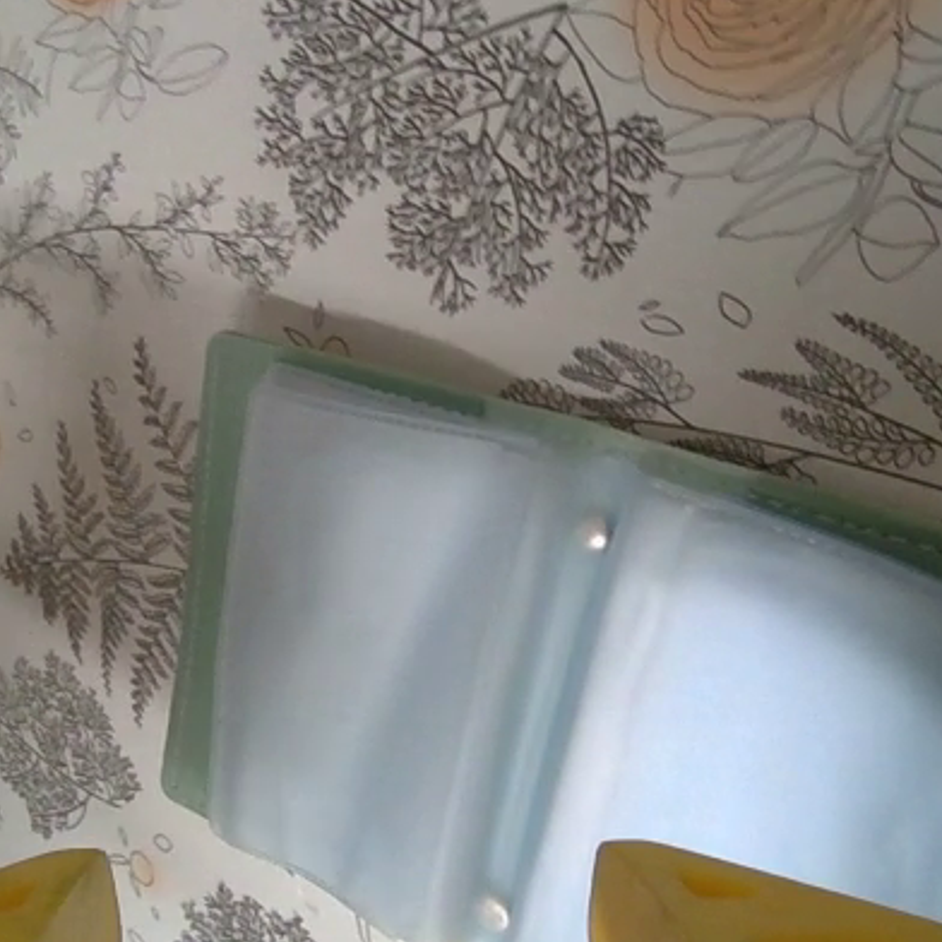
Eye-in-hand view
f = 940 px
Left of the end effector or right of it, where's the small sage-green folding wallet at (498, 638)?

Confirmed: right.

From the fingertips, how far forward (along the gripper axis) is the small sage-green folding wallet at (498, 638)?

Estimated 6.9 centimetres.

